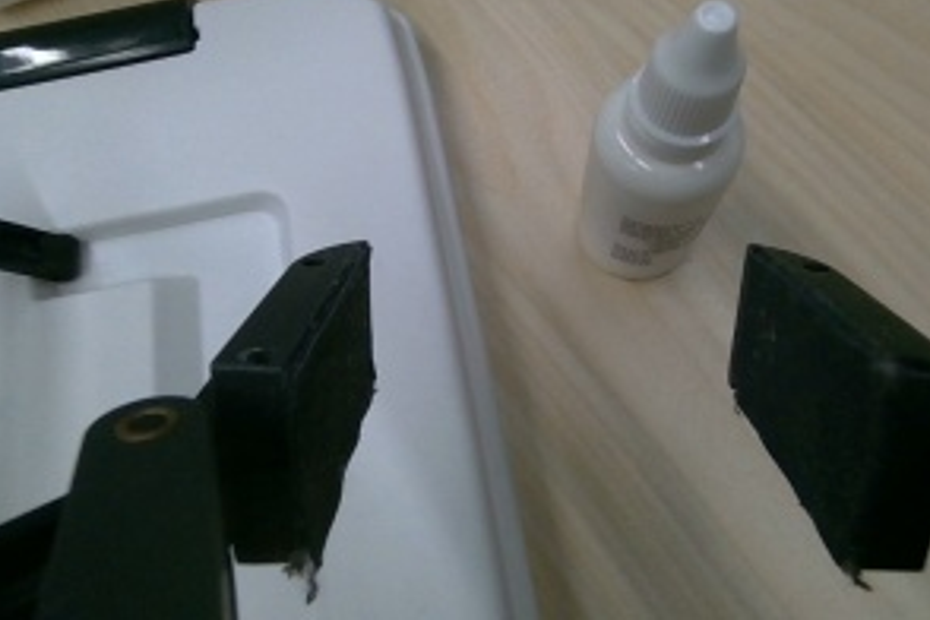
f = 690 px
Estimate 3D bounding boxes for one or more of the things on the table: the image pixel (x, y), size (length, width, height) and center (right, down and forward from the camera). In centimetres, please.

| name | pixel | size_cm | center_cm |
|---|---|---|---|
| white dropper bottle | [665, 147] | [2.8, 2.0, 8.6] | [3.9, -2.6, 14.0] |

